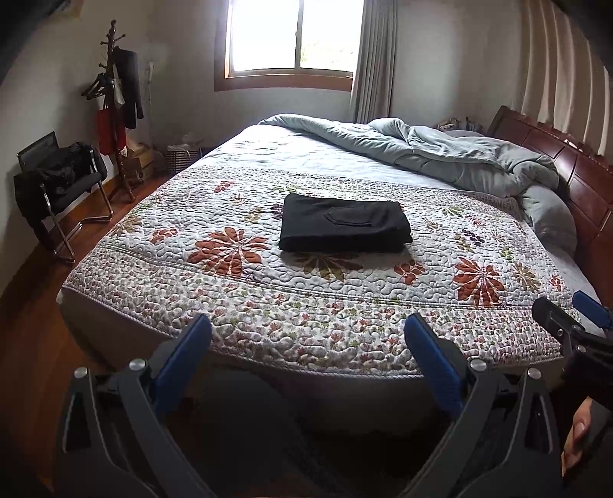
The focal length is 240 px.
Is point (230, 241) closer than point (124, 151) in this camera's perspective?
Yes

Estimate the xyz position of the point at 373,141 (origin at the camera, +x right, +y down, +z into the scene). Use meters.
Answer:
(0.376, -0.630, 1.206)

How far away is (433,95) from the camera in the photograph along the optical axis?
167.1 centimetres

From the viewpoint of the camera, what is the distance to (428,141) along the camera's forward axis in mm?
1105

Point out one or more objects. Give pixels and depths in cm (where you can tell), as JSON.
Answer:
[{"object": "chair", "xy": [58, 188]}, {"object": "coat stand", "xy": [112, 109]}, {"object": "rumpled grey duvet", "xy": [460, 157], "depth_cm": 90.4}, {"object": "dark wooden headboard", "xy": [567, 169]}, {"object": "floral quilt", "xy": [307, 299], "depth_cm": 43.3}]

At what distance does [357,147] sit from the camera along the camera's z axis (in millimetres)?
1250

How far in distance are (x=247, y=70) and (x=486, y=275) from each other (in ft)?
8.45

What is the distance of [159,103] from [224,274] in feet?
8.87

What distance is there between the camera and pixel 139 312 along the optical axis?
0.36m

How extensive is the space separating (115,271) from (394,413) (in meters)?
0.67

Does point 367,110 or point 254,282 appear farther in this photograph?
point 367,110

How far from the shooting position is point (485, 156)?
0.83 meters

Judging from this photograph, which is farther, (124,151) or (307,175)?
(124,151)

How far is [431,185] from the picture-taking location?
949mm

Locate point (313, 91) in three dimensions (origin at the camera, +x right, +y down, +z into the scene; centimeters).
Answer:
(5.8, -154.6, 189.5)

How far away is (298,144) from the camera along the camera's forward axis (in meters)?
1.30

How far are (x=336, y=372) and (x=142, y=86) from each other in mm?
2958

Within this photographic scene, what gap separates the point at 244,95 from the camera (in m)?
1.94
